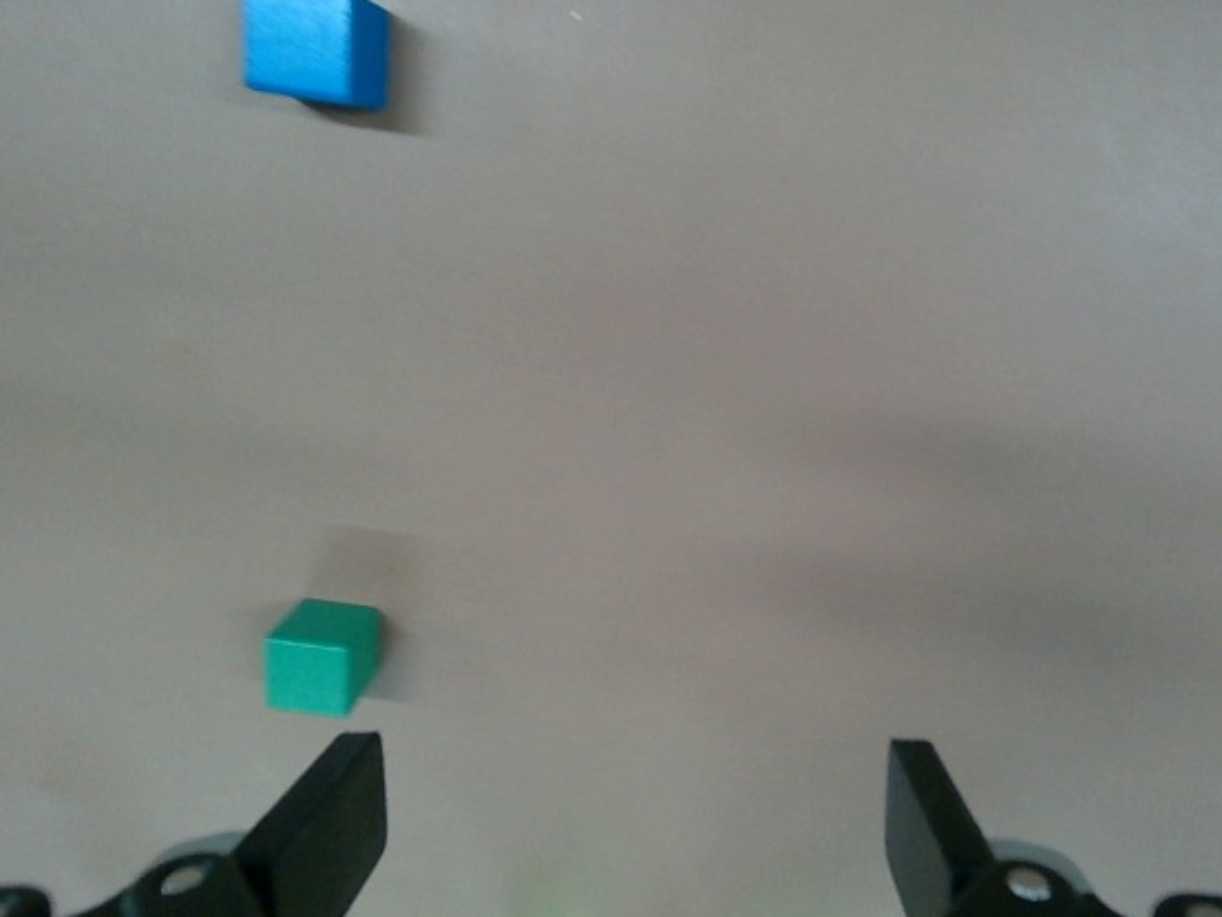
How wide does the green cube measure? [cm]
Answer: 6.5
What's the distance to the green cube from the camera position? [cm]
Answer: 48.8
